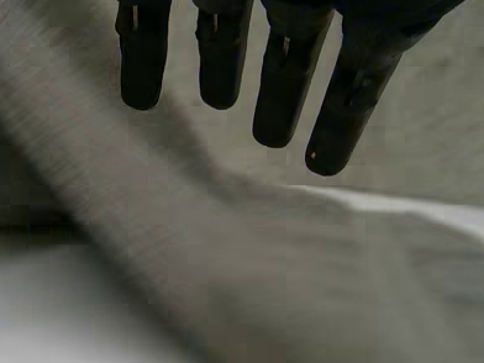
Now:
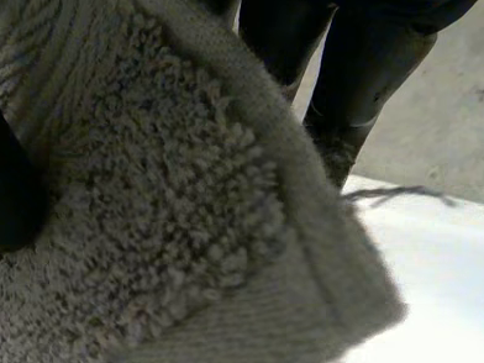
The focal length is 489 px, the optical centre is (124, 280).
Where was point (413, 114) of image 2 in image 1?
out of view
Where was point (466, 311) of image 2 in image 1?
out of view
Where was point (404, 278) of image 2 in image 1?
out of view
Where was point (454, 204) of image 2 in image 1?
out of view
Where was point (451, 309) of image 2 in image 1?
out of view
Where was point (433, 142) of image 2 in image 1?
out of view
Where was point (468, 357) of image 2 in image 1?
out of view
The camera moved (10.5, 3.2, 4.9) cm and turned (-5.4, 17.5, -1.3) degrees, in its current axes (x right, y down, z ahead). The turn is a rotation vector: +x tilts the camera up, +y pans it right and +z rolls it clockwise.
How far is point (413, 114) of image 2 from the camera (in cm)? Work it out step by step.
In image 1: out of view, so can't triangulate
Depth by eye: about 51.3 cm
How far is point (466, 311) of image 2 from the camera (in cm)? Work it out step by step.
In image 1: out of view, so can't triangulate
Depth by eye: about 22.2 cm
